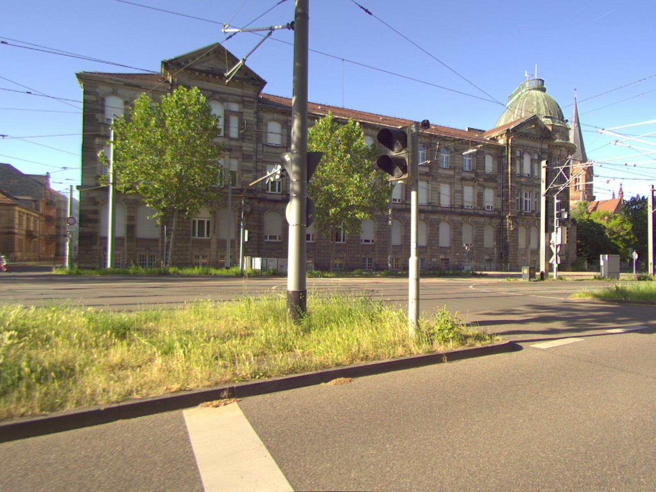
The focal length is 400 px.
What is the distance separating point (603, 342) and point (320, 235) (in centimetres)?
3539

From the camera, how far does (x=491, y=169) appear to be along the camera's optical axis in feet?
169

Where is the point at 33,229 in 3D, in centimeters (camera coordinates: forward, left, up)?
(7507, 5369, 283)

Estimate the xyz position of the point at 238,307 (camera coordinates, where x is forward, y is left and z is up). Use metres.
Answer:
(7.59, 1.68, -1.11)

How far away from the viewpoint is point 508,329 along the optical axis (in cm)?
759

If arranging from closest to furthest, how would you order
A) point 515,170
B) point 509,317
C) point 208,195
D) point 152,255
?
point 509,317, point 208,195, point 152,255, point 515,170

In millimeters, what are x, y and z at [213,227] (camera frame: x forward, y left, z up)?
(36239, 10165, 1577)

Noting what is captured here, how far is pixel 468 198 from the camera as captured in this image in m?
49.8

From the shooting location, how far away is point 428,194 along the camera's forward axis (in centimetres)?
4691

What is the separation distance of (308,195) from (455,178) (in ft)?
147

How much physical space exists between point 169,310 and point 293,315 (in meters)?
2.36

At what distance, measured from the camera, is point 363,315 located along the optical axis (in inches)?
243

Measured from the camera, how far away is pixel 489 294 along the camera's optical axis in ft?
42.6

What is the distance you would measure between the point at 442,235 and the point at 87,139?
122 feet

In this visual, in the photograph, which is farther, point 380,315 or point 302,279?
point 302,279

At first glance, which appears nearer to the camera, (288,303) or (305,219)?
(288,303)

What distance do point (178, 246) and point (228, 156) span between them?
9.11 metres

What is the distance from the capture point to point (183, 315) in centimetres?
702

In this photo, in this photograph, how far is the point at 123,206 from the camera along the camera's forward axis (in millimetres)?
34555

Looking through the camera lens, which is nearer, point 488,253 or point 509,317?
point 509,317

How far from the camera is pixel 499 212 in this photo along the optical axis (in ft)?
167

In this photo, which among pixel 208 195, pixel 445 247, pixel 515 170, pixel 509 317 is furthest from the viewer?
pixel 515 170

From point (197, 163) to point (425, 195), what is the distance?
28.1m
